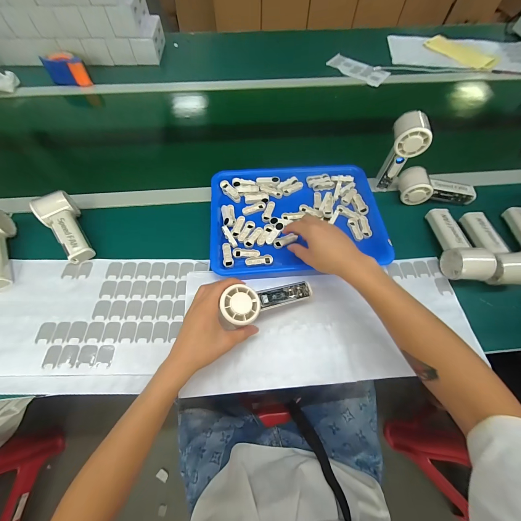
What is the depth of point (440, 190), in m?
0.497
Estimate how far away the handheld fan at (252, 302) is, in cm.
37.2
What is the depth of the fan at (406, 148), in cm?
48.7
